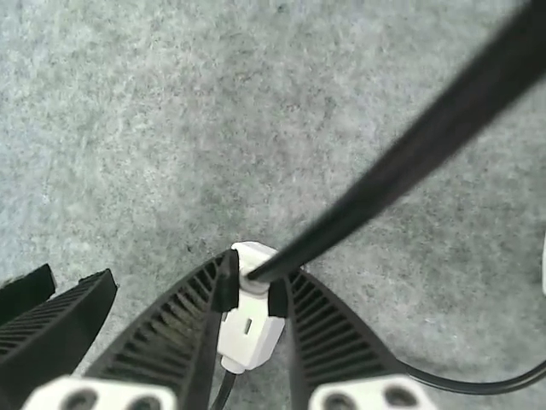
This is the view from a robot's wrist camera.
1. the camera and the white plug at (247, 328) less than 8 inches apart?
Yes
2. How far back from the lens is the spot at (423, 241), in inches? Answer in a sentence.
Relative to the camera, the spot at (423, 241) sits at a depth of 6.4 inches.
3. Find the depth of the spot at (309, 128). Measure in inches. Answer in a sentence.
The z-distance from the camera to the spot at (309, 128) is 7.0 inches.
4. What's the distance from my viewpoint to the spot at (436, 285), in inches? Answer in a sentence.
The camera is separated from the spot at (436, 285) by 6.3 inches.
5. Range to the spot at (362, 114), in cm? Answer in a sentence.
Looking through the camera, the spot at (362, 114) is about 17.1 centimeters away.
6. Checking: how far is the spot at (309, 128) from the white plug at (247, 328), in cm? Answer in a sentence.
The distance from the spot at (309, 128) to the white plug at (247, 328) is 9.3 centimeters.
